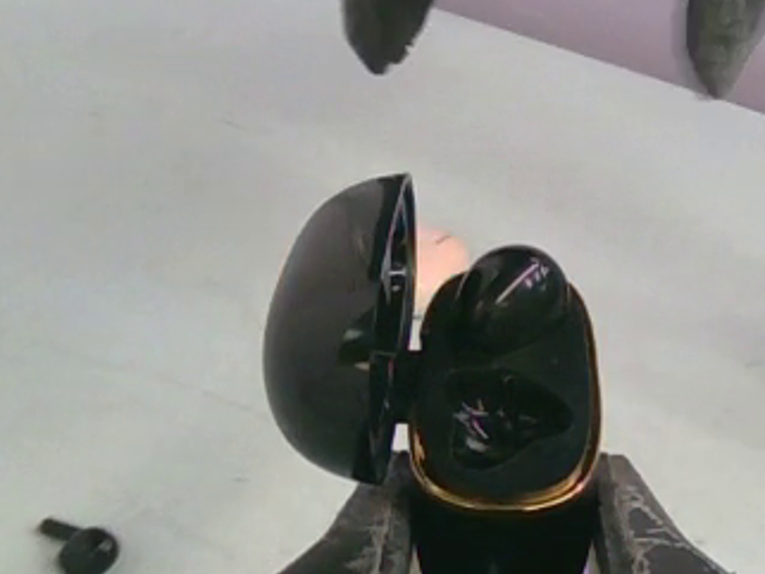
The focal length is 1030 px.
<question>How wide do my fingers need to spread to hold the lid?</question>
<answer>1.7 centimetres</answer>
<question>Report the depth value at the lid.</question>
<answer>11.5 centimetres</answer>
